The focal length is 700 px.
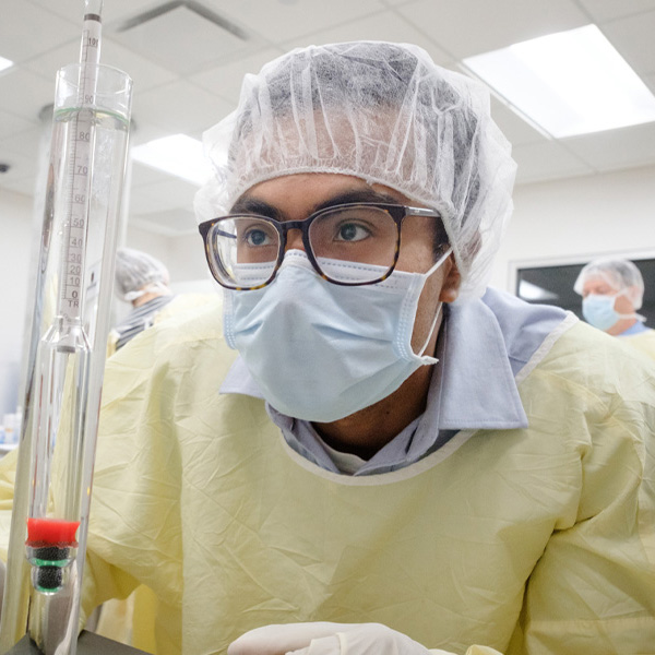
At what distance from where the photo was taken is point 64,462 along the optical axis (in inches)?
21.3

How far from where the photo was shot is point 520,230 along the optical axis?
5273mm

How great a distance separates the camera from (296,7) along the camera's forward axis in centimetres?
293

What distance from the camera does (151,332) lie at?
1105 mm

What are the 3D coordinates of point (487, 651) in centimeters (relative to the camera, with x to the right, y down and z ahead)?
(15, 31, 67)

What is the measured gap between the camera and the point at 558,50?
10.8 feet

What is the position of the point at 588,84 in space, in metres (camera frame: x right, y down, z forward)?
(1.36, -1.26, 3.63)

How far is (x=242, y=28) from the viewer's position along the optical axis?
3139 millimetres

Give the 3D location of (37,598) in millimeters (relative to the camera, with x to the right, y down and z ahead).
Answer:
(-229, 214, 551)

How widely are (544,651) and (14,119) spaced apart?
450 centimetres

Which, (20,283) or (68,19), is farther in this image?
(20,283)

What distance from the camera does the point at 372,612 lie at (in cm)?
86

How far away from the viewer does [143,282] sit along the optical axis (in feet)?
12.2

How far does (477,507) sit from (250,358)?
324 millimetres

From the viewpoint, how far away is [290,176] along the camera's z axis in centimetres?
83

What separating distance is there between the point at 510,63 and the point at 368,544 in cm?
315

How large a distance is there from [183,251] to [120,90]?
696 centimetres

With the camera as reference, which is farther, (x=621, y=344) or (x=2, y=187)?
(x=2, y=187)

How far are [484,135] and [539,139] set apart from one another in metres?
3.62

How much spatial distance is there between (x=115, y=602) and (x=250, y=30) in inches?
105

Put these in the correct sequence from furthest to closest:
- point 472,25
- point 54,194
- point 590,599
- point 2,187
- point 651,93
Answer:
point 2,187 > point 651,93 > point 472,25 > point 590,599 > point 54,194

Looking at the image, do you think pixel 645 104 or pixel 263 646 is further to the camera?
pixel 645 104

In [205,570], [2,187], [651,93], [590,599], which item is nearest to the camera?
[590,599]
